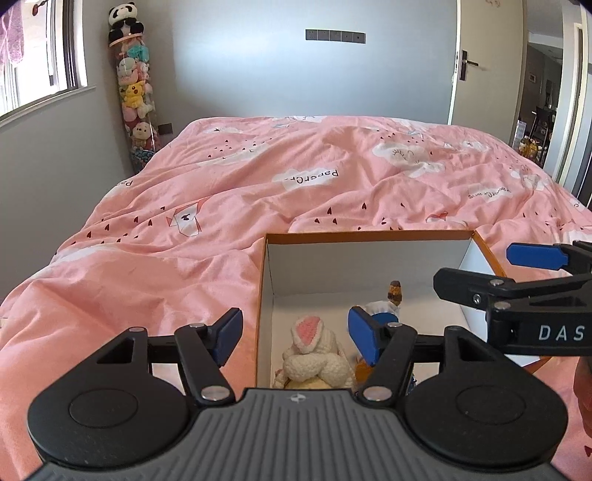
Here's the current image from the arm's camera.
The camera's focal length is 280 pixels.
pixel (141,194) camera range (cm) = 59.6
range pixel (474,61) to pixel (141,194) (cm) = 237.9
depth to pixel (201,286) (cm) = 37.2
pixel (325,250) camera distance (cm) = 34.8
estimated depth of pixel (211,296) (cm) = 35.7
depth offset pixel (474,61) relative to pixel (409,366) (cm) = 139.1
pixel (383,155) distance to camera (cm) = 75.2
